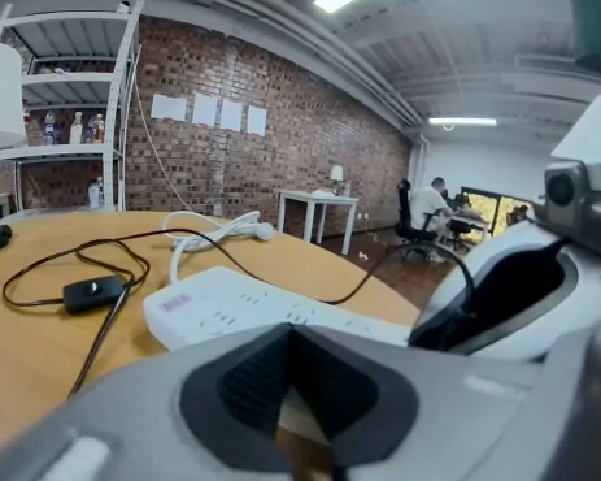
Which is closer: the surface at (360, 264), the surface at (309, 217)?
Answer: surface at (309, 217)
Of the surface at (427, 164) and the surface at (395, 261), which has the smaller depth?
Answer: surface at (395, 261)
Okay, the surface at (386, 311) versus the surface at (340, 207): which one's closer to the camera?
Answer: surface at (386, 311)
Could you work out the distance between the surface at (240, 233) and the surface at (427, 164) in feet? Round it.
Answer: 15
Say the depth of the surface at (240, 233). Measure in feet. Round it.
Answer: 1
